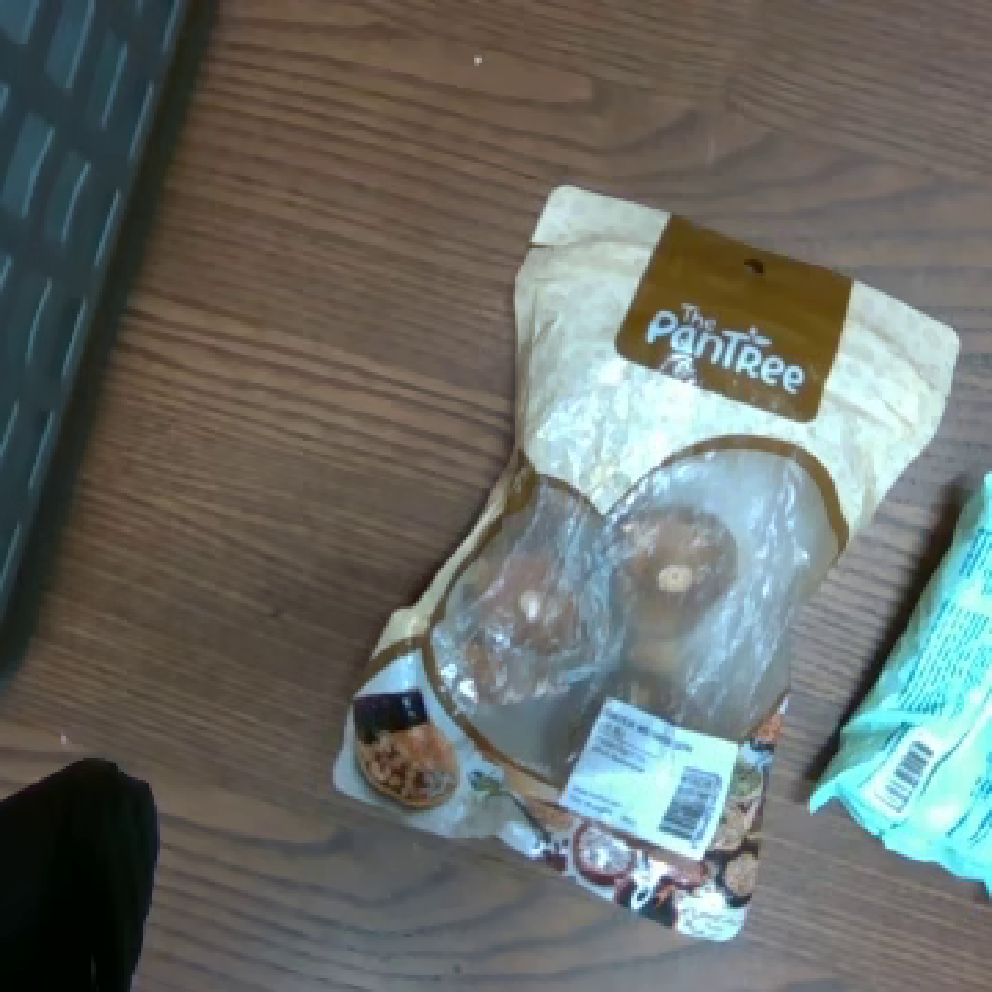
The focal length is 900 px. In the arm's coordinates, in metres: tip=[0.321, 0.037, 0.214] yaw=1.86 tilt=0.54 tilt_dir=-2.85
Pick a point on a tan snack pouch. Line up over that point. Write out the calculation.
Tan snack pouch: at (563, 720)
Spot straight below the gripper: (568, 654)
Offset right in the picture ≈ -0.001 m
Offset up in the picture ≈ -0.022 m
Picture right, in the arm's axes = (cos(yaw), sin(yaw)) = (cos(1.86), sin(1.86)) = (-0.285, 0.958)
Picture up, in the arm's axes = (-sin(yaw), cos(yaw)) = (-0.958, -0.285)
Move = offset right × picture right + offset up × picture up = -0.001 × (-0.285, 0.958) + (-0.022) × (-0.958, -0.285) = (0.021, 0.005) m
Goal = tip + move = (0.321, 0.037) + (0.021, 0.005) = (0.342, 0.042) m
Distance to move = √(0.021² + 0.005²) = 0.022 m
Lined up already (within 0.02 m)? 0.022 ≥ 0.02, so no
